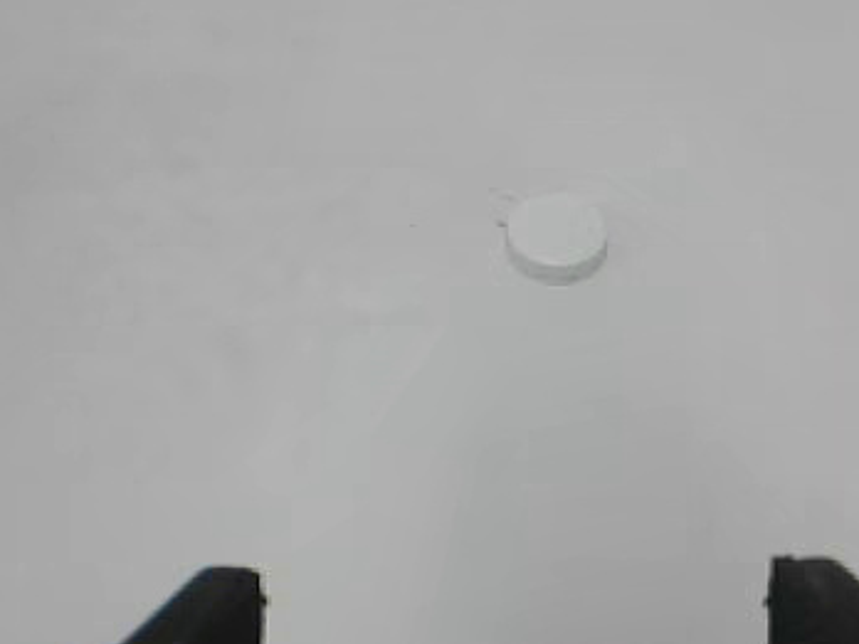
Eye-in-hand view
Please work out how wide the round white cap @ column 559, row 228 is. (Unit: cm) Around 3.7 cm
